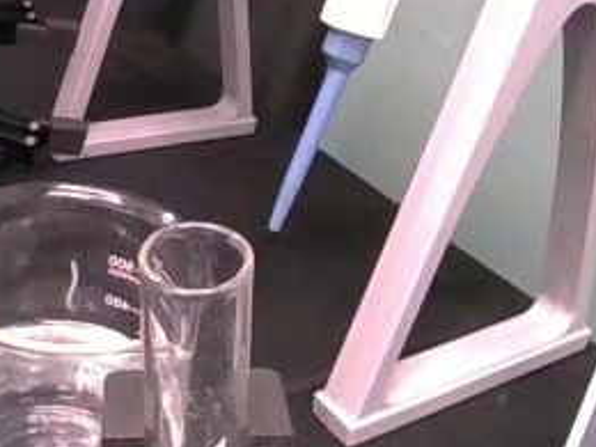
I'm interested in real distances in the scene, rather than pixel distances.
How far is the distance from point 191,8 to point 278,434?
36.53 inches

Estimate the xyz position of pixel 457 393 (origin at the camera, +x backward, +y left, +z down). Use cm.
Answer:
(-46.1, -7.3, 7.8)

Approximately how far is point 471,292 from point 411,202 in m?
0.19

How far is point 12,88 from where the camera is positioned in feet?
2.24

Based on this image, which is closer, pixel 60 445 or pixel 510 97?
pixel 60 445

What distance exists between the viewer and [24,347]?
24.5cm

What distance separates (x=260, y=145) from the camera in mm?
678

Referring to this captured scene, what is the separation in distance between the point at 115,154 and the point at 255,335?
0.655ft

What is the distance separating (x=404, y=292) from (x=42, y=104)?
1.250ft

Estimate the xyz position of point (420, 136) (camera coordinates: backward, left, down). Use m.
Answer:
(-1.011, -0.129, -0.096)

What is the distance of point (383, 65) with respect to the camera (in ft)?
3.39

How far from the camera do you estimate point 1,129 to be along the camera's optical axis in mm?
413

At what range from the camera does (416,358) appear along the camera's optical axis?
1.532 feet

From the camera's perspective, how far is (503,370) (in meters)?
0.48

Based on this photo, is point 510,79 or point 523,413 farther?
point 523,413

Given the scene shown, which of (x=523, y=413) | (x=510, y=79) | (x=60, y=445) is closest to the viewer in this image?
(x=60, y=445)

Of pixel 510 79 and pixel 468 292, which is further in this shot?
pixel 468 292

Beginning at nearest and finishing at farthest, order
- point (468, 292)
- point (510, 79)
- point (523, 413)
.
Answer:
point (510, 79), point (523, 413), point (468, 292)

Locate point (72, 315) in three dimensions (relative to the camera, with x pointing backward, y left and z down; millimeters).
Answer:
(-345, 86, 36)

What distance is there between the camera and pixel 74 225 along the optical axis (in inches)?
12.94

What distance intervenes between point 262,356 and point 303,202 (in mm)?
164

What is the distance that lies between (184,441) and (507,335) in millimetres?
381

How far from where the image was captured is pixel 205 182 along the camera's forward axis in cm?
61.7
